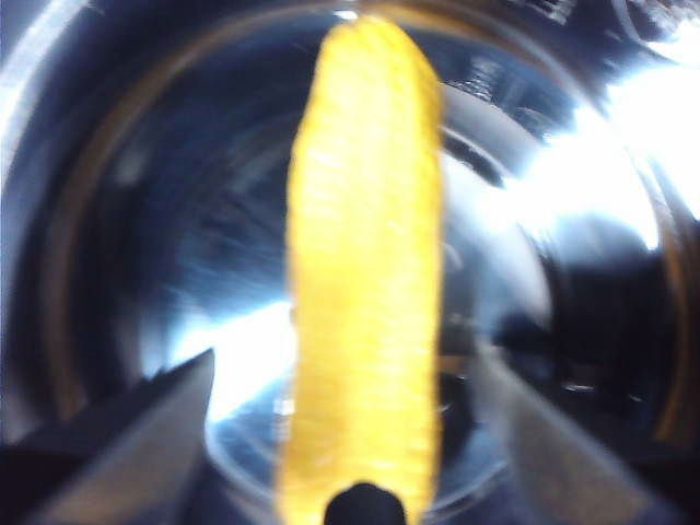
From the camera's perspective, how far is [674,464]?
3.18 inches

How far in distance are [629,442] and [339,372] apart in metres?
0.065

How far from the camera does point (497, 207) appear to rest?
0.160 m

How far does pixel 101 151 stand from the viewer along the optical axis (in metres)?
0.152

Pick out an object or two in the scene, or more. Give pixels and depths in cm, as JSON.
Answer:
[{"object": "yellow corn", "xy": [365, 275], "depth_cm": 12.7}, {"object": "steel pot wall", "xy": [131, 219], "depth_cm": 16.4}]

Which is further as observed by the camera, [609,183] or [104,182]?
[104,182]

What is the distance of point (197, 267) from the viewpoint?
176mm

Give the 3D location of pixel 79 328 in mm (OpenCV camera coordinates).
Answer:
(-91, 22, 161)

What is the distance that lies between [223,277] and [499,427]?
10.4 cm

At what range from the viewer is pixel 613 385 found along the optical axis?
0.145m

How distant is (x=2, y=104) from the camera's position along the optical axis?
13.0 cm

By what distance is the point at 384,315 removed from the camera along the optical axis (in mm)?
128

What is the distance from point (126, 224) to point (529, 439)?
0.138 meters

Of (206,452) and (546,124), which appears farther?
(206,452)

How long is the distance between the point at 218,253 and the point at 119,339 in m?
0.043

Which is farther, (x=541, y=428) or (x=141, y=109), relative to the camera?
(x=141, y=109)

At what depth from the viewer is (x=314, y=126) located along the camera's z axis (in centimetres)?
12.8

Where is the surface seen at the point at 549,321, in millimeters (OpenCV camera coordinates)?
(62, 19, 160)
